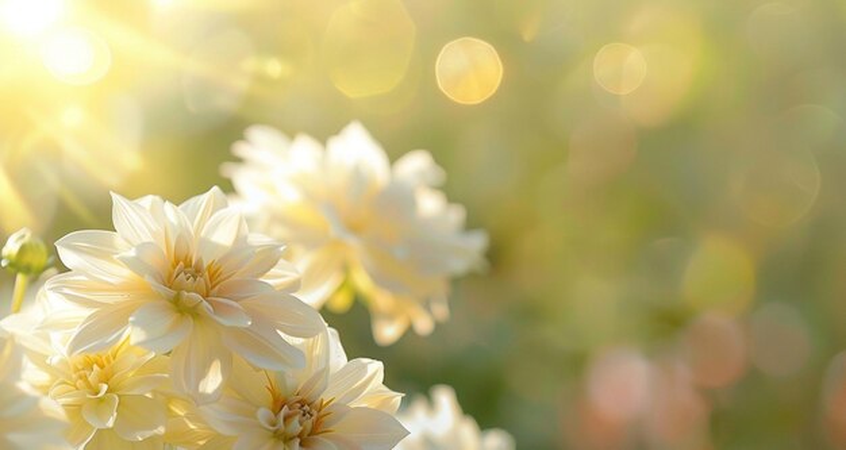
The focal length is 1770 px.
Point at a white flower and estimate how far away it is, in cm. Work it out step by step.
Location: (184, 291)
Edge pixels: (60, 253), (322, 329)
Size in pixels = √((322 − 60)² + (329 − 253)²) = 273 px
Real size ≈ 10.1 cm
Depth = focal length × real size ÷ size in pixels = 1770 × 10.1 ÷ 273 = 65.5 cm
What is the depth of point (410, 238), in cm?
96.7
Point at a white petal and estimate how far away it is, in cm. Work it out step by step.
Location: (95, 289)
Edge pixels: (45, 287), (150, 293)
Size in pixels = √((150 − 45)² + (293 − 287)²) = 105 px
Real size ≈ 3.8 cm
Depth = focal length × real size ÷ size in pixels = 1770 × 3.8 ÷ 105 = 64.1 cm
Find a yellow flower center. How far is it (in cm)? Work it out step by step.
Location: (193, 277)
Edge pixels: (168, 276), (220, 277)
Size in pixels = √((220 − 168)² + (277 − 276)²) = 52 px
Real size ≈ 2.0 cm
Depth = focal length × real size ÷ size in pixels = 1770 × 2.0 ÷ 52 = 68.1 cm
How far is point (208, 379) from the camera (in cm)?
62.7
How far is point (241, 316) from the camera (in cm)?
64.8
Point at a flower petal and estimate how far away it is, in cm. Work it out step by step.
Location: (264, 347)
Edge pixels: (223, 334), (304, 362)
Size in pixels = √((304 − 223)² + (362 − 334)²) = 86 px
Real size ≈ 3.1 cm
Depth = focal length × real size ÷ size in pixels = 1770 × 3.1 ÷ 86 = 63.8 cm
